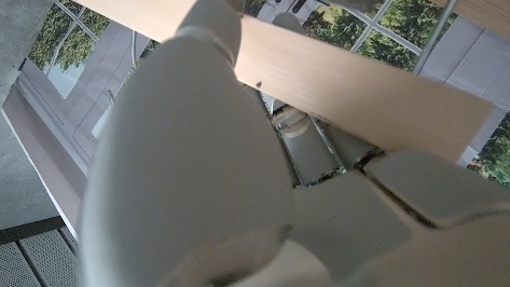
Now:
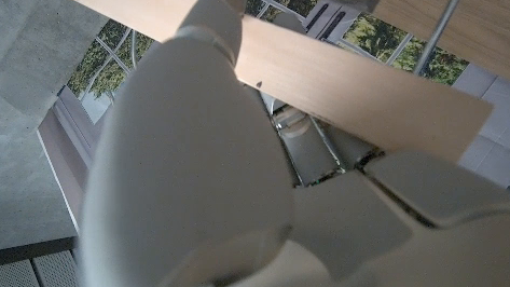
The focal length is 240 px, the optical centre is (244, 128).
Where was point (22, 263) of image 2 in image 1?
[7, 246]
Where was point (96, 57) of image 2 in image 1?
[58, 24]
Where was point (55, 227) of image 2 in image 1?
[39, 208]
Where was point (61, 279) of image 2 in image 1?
[52, 258]
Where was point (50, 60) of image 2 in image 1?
[4, 30]
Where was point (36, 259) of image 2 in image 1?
[22, 241]
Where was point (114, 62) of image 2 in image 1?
[79, 28]
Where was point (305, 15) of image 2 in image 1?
out of view
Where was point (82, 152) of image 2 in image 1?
[55, 131]
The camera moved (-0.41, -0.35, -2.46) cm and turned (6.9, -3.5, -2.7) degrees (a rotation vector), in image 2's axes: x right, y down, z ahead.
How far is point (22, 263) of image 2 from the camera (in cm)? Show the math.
Same point in image 1: (7, 246)
Lens distortion: small, but non-square pixels can throw off triangulation
Depth ≈ 118.5 cm
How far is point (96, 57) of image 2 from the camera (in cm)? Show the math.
Same point in image 1: (58, 24)
Lens distortion: small, but non-square pixels can throw off triangulation
Depth ≈ 85.7 cm
